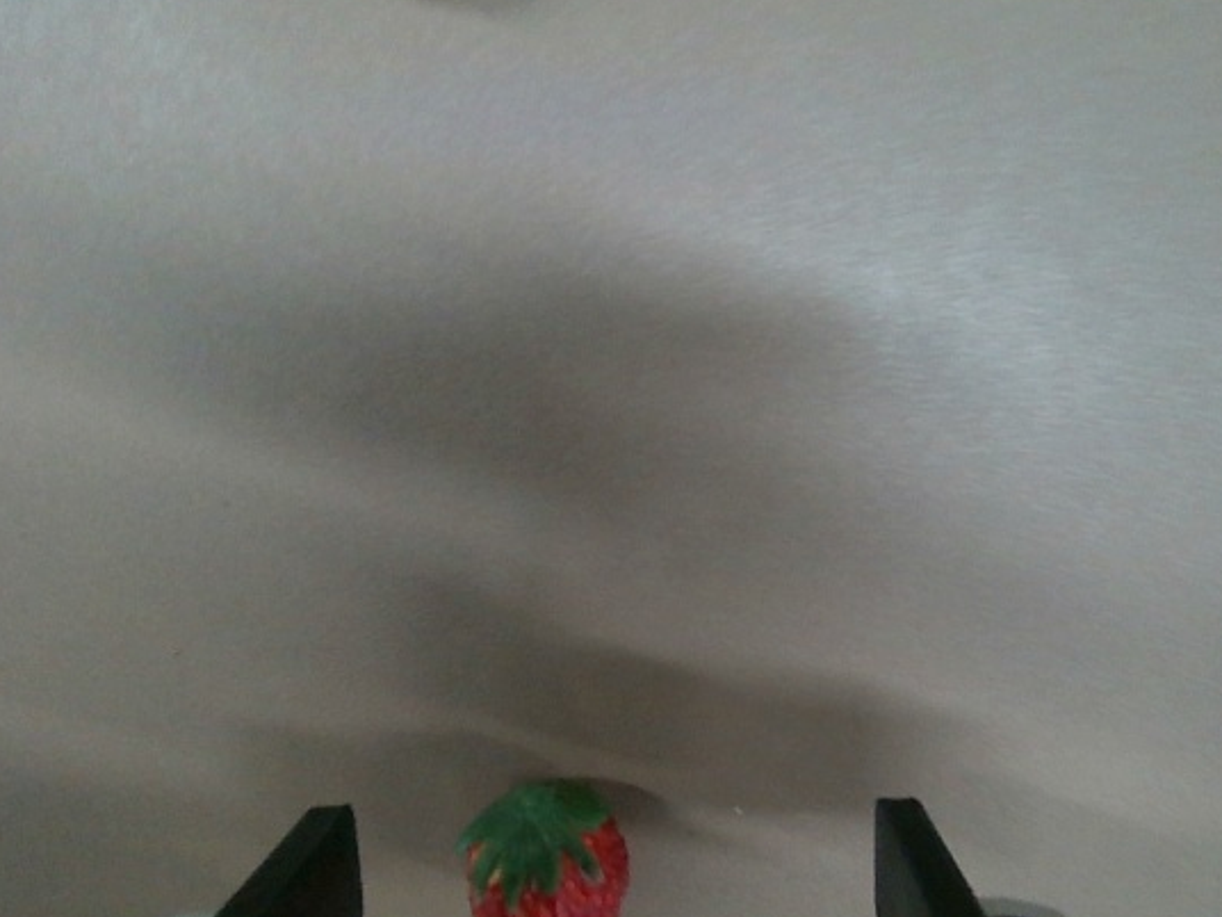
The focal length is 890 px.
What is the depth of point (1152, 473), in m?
0.155
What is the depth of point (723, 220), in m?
0.152
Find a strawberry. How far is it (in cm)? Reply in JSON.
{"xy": [543, 849], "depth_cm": 15.9}
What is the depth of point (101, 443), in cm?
16.7
